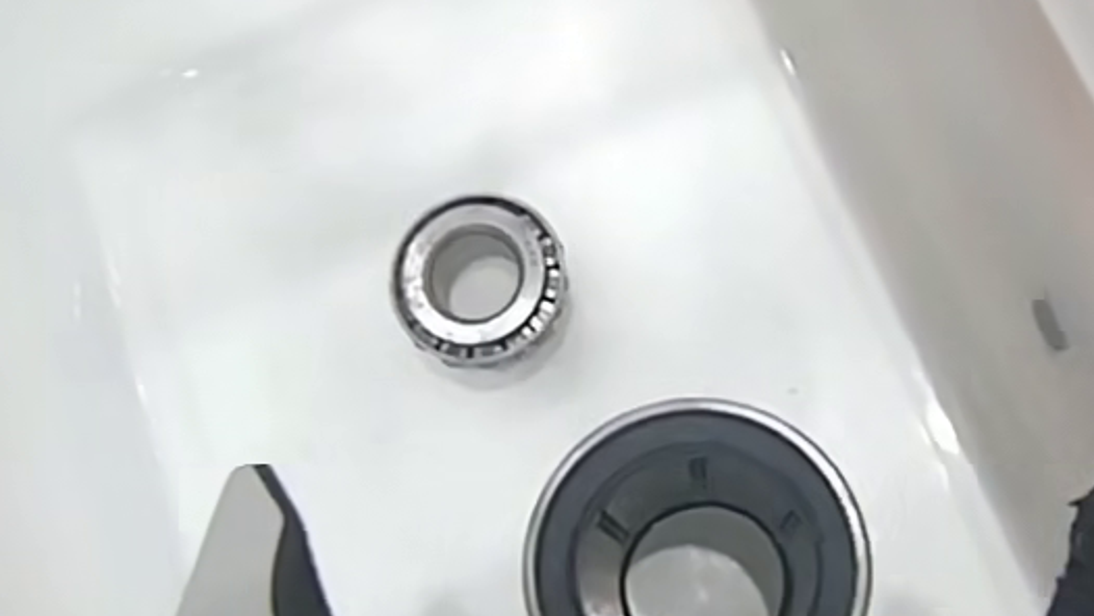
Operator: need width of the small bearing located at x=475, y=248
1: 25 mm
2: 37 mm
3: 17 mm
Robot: 2
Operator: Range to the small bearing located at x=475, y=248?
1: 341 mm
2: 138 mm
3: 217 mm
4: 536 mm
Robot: 3
